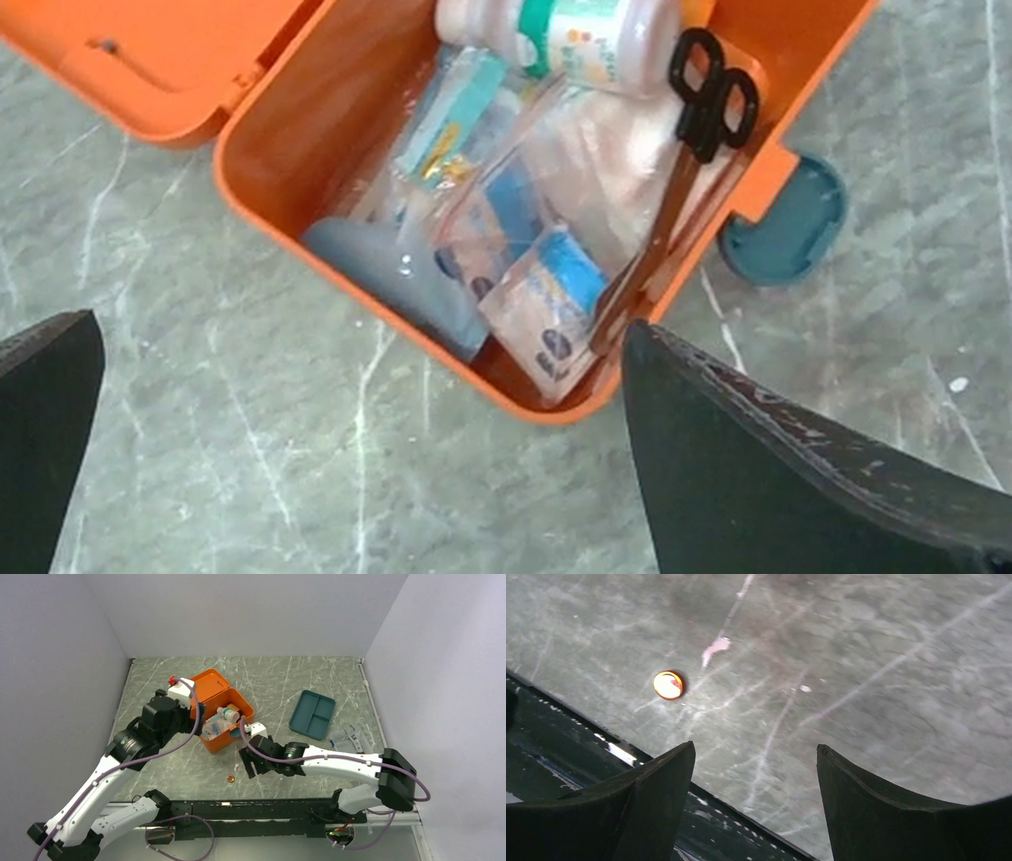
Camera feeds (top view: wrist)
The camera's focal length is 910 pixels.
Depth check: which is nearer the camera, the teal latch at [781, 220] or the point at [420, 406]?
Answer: The teal latch at [781, 220]
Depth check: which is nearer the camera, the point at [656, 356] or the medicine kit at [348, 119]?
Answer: The point at [656, 356]
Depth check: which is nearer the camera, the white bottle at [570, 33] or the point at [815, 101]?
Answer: The white bottle at [570, 33]
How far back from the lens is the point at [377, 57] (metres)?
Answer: 0.382m
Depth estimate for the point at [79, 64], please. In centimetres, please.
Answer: 34.0cm
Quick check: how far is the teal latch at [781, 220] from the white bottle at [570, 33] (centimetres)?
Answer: 11.2cm
